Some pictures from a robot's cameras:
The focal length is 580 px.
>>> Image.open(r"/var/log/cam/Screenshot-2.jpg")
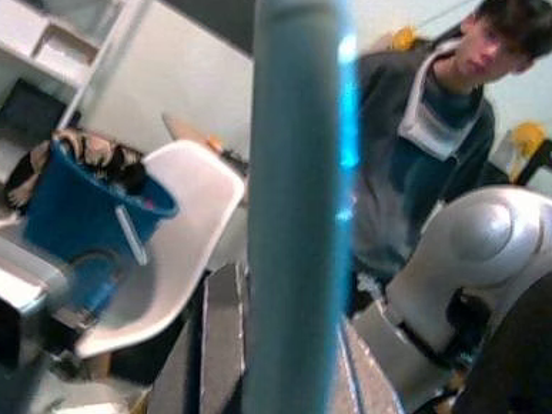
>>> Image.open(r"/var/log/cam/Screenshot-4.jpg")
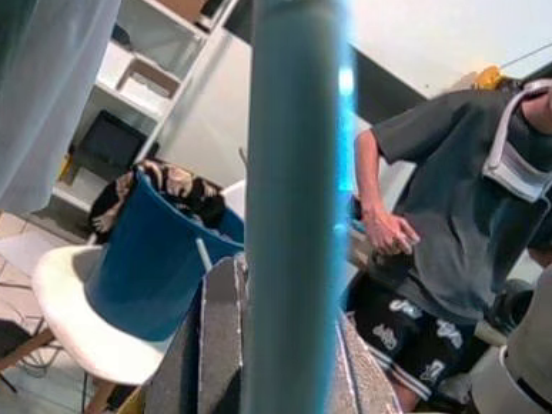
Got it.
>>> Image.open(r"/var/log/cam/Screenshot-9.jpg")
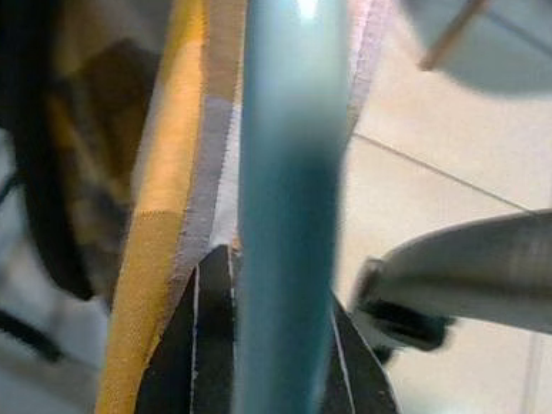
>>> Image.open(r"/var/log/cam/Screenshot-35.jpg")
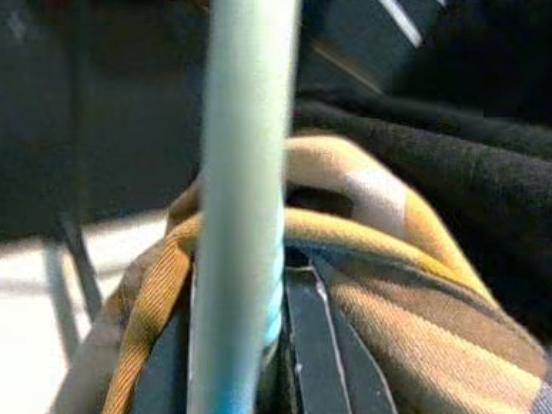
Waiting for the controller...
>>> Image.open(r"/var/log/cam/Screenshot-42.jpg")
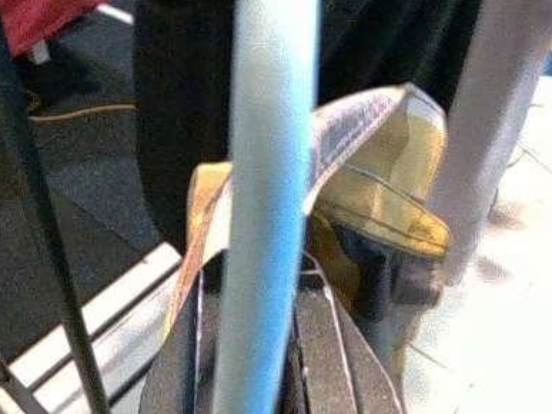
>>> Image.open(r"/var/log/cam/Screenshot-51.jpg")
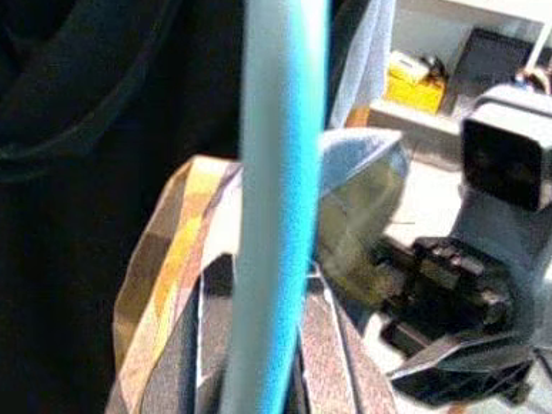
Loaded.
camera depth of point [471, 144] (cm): 27.6
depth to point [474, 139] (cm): 27.4
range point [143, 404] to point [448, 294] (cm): 23.4
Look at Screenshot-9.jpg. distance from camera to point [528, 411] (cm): 97.5
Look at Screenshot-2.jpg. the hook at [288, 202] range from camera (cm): 6.3
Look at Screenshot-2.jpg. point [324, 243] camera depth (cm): 6.3
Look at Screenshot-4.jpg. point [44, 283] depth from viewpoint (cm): 105.9
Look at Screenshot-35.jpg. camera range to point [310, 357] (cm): 7.8
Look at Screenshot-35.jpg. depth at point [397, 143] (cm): 13.2
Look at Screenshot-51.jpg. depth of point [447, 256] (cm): 28.4
